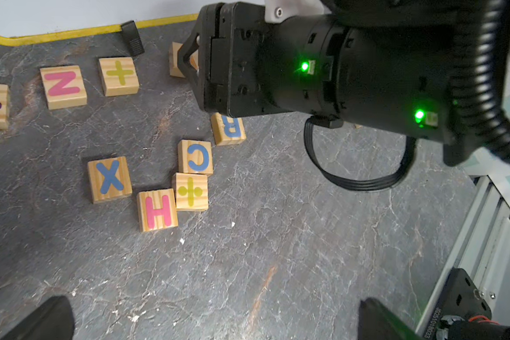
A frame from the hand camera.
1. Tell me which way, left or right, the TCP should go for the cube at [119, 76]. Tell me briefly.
Left, no doubt.
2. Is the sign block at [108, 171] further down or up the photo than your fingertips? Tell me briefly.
The sign block at [108, 171] is further up in the photo.
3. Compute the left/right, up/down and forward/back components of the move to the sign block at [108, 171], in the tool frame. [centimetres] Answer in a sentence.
Move 8.3 cm to the left, 3.2 cm down and 13.8 cm forward.
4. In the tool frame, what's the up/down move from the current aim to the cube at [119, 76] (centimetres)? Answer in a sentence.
That's 2.3 cm up, gripper frame.
